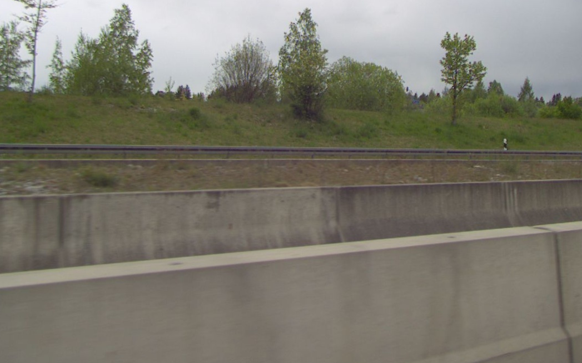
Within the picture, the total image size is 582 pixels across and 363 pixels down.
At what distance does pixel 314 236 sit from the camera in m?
7.12

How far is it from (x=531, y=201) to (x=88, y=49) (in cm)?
2736

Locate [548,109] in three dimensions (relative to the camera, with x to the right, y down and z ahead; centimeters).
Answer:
(3482, -938, 7381)

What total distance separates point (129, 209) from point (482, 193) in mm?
5728

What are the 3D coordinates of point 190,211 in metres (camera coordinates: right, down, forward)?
(-1.16, 0.32, 6.35)

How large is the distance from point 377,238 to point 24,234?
14.4ft

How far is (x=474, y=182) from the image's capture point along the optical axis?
29.2 feet

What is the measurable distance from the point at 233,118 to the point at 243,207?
2418 centimetres

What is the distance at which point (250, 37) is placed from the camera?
1398 inches

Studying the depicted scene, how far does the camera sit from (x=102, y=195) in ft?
19.1

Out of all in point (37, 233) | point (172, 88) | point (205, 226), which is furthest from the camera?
point (172, 88)

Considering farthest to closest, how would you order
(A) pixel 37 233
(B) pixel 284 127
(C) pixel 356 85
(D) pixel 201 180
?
(C) pixel 356 85, (B) pixel 284 127, (D) pixel 201 180, (A) pixel 37 233

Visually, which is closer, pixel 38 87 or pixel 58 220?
pixel 58 220

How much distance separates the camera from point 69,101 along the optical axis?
87.8ft

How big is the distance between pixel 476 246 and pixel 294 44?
38.2 m

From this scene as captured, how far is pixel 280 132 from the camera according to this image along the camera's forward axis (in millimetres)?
30314

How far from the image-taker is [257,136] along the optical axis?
93.8 feet

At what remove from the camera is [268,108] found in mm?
34171

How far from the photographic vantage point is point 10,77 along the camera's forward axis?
3153 cm

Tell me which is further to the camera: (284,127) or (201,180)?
(284,127)

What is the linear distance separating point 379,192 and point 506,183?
2.76 meters

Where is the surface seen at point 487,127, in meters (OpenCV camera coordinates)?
(15.75, -4.14, 43.80)

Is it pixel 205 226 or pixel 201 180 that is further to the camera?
pixel 201 180
